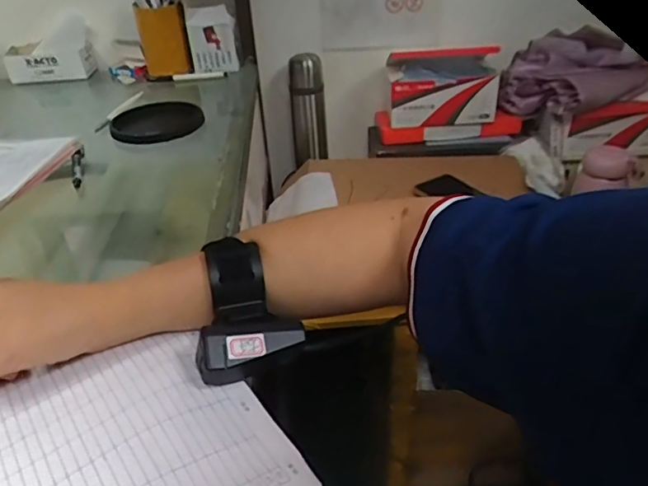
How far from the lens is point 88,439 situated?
0.995ft

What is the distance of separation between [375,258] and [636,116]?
31.90 inches

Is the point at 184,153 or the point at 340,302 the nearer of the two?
the point at 340,302

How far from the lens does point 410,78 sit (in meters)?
0.969

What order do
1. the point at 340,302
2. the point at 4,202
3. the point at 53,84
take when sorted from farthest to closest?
the point at 53,84 → the point at 4,202 → the point at 340,302

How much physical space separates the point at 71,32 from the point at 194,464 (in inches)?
32.84

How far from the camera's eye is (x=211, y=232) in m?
0.520

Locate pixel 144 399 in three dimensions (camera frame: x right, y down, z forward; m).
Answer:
(-0.109, 0.095, 0.324)

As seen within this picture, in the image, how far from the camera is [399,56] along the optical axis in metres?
0.932

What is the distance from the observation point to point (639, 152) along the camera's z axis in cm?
98.4

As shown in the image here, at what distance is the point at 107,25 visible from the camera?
91.4 cm

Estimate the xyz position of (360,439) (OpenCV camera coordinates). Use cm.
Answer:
(6.2, 33.4, 90.7)

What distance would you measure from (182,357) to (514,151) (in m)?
0.793

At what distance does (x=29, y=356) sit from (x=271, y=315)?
14.9 cm

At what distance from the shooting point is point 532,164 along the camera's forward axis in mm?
959

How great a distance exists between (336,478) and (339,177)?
1.790 ft

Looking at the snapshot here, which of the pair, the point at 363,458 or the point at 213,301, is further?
the point at 363,458

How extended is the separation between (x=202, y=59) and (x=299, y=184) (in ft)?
0.874

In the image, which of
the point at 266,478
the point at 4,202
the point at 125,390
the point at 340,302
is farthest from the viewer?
the point at 4,202

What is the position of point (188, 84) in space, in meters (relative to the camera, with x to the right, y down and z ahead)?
(-0.225, -0.263, 0.887)

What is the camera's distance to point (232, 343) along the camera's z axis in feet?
1.107

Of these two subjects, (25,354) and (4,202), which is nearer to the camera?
(25,354)

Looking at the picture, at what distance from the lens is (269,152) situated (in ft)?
3.392
